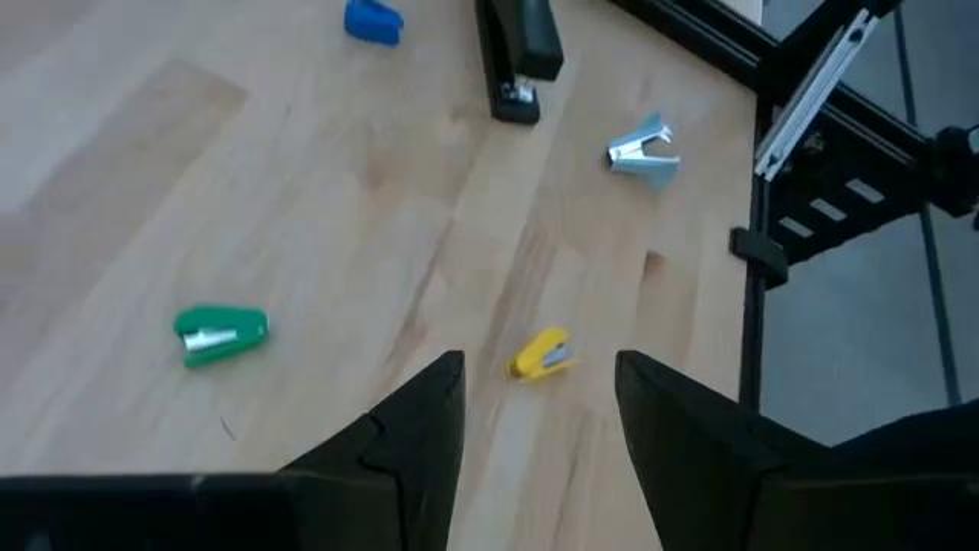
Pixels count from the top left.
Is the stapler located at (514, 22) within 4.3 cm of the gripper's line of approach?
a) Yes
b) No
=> b
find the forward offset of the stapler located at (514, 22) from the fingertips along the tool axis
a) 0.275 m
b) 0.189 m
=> a
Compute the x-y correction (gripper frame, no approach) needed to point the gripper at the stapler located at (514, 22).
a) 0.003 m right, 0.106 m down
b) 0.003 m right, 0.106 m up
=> b
